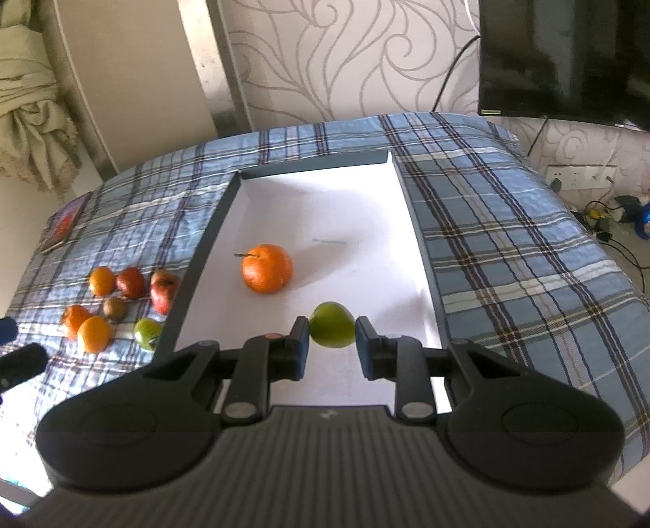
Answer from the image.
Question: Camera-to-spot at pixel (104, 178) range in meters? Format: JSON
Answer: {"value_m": 0.552}

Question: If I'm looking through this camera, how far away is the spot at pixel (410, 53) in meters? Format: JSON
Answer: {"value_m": 0.474}

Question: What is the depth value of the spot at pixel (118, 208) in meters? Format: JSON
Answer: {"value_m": 0.398}

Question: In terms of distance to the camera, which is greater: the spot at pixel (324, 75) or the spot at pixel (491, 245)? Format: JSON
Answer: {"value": "spot at pixel (324, 75)"}

